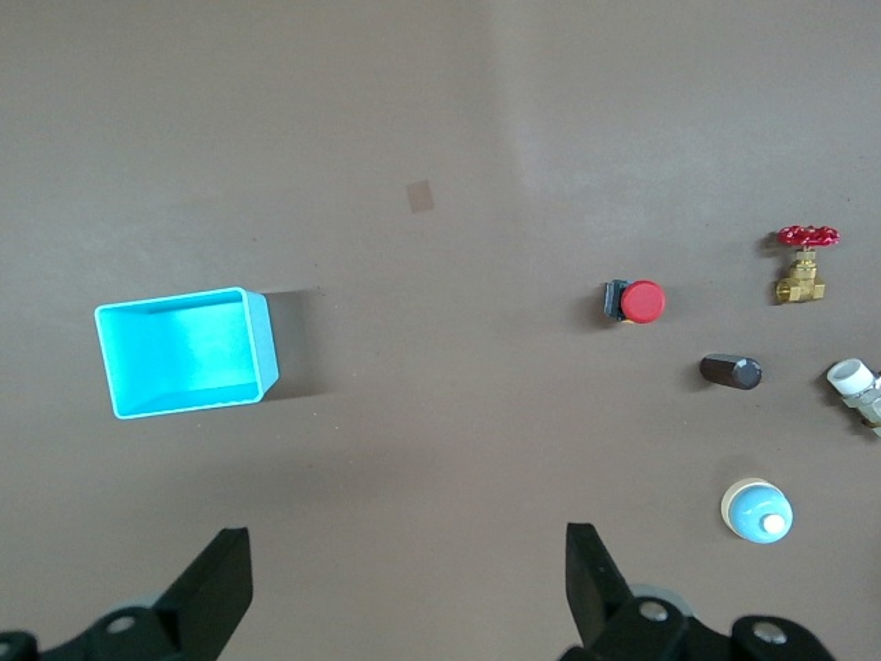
What's the z-distance of the blue bin from the camera in millimeters?
That's 561 mm.
Give your best guess for how wide the red button is. Answer in millimeters.
40 mm or so.
